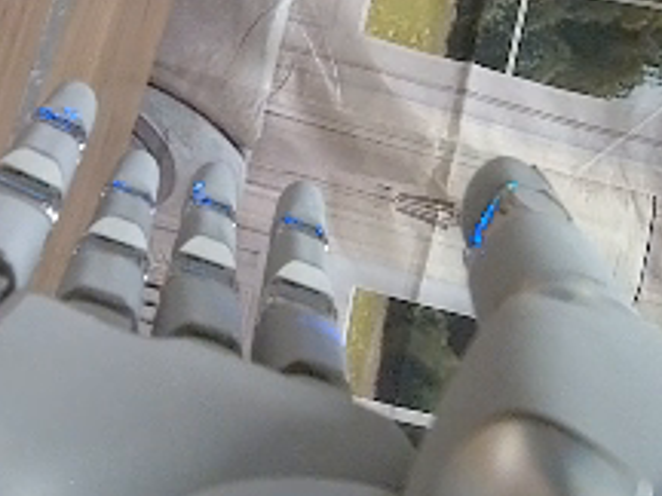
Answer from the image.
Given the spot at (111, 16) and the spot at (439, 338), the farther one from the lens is the spot at (439, 338).
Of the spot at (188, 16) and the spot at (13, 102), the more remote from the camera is the spot at (188, 16).
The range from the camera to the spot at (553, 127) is 23.3 in.
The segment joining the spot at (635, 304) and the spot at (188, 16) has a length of 17.1 in.
